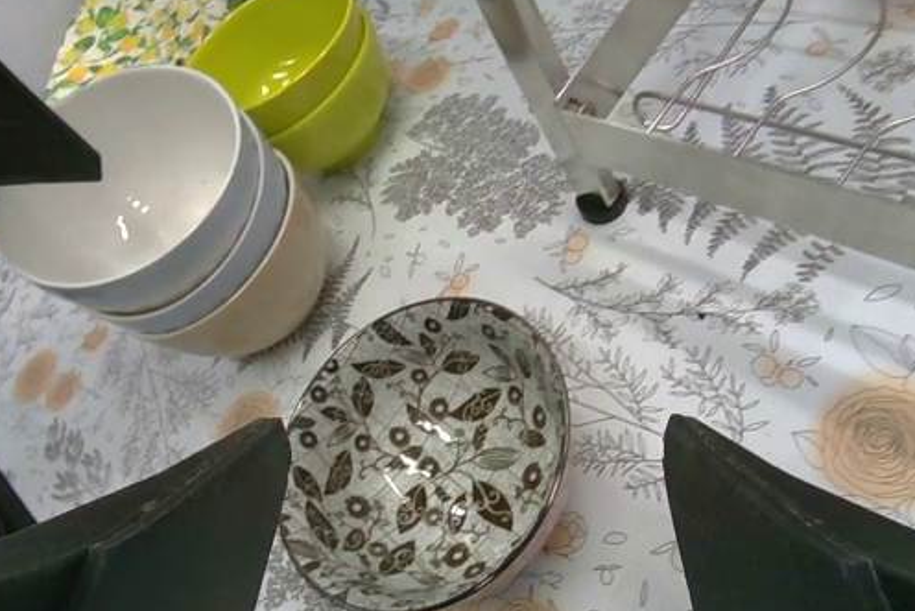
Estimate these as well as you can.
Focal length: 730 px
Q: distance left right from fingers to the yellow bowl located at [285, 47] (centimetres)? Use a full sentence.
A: Centering the tool tip on the yellow bowl located at [285, 47] calls for a sideways translation of 11.9 cm to the left.
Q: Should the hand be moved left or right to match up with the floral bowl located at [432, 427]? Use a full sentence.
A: With the gripper as reference, the floral bowl located at [432, 427] sits to the left.
